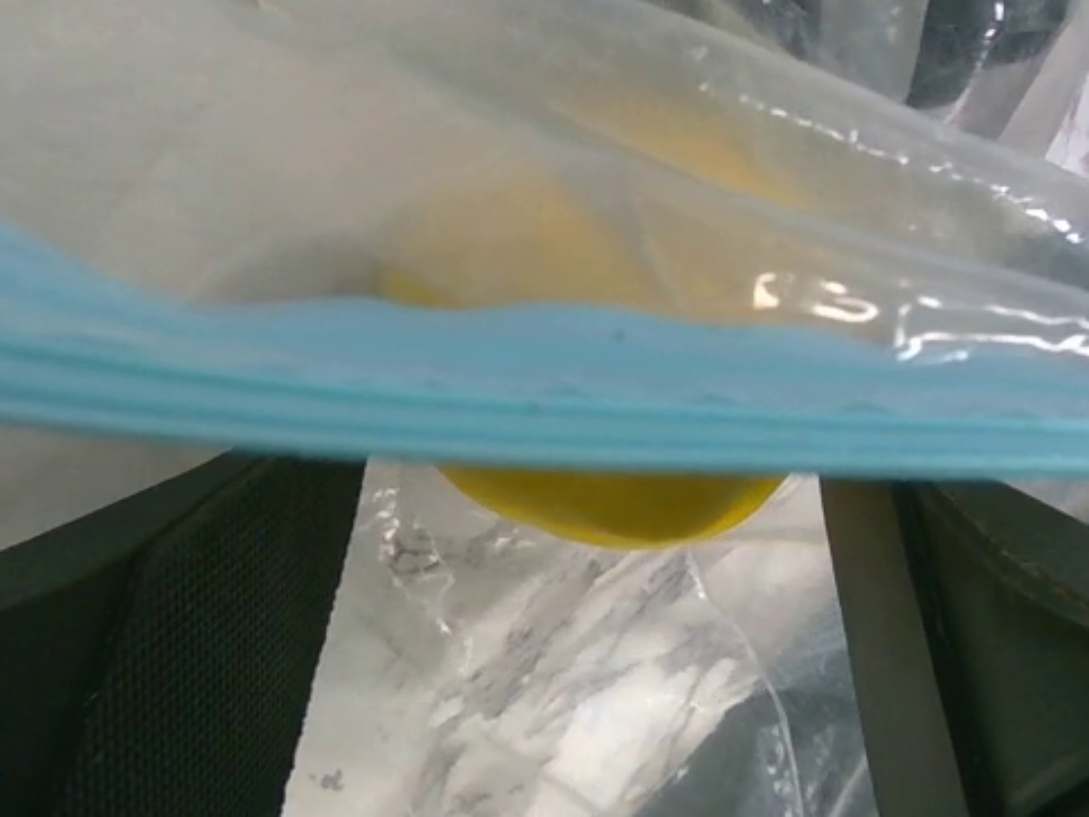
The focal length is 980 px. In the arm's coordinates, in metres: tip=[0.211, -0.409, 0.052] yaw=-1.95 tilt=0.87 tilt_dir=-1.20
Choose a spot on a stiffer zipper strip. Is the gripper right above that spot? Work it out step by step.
Stiffer zipper strip: at (577, 392)
Going straight down, the gripper lands at: (589, 410)
Error right in the image ≈ -0.017 m
Error up in the image ≈ 0.015 m
Image right, in the arm's axes = (cos(yaw), sin(yaw)) = (cos(-1.95), sin(-1.95)) = (-0.370, -0.929)
Image up, in the arm's axes = (-sin(yaw), cos(yaw)) = (0.929, -0.370)
Move = error right × image right + error up × image up = -0.017 × (-0.370, -0.929) + 0.015 × (0.929, -0.370) = (0.020, 0.010) m
New position = tip + move = (0.211, -0.409) + (0.020, 0.010) = (0.231, -0.399) m
Distance to move = √(0.020² + 0.010²) = 0.022 m
Lined up (within 0.02 m)? 0.022 ≥ 0.02, so no
